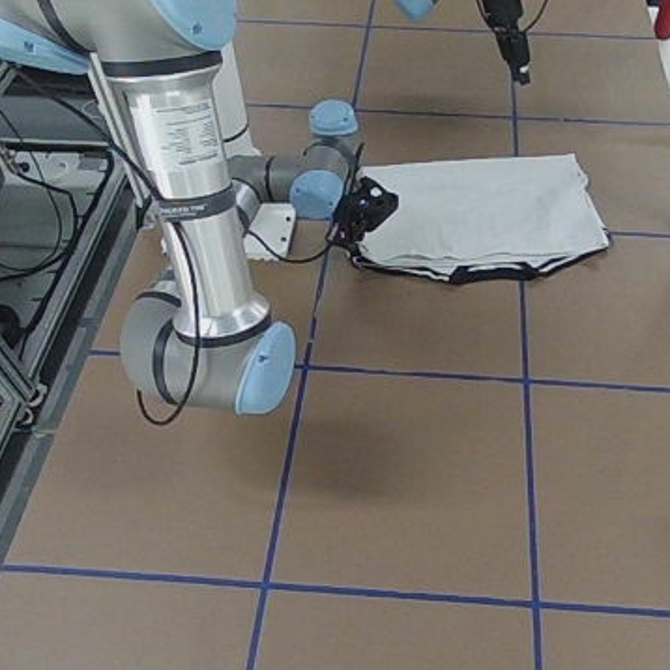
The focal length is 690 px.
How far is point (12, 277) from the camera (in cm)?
237.3
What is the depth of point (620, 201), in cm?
152.0
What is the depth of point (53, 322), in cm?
225.9
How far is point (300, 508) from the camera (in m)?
1.093
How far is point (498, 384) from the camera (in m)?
1.237
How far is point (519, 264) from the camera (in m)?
1.397
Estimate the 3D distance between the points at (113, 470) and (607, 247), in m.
1.033
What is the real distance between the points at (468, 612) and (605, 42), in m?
1.641
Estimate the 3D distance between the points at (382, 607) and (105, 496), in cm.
47.8
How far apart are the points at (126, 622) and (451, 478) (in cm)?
53.1
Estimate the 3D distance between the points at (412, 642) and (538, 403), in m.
0.468
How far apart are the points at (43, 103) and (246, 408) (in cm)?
311.8
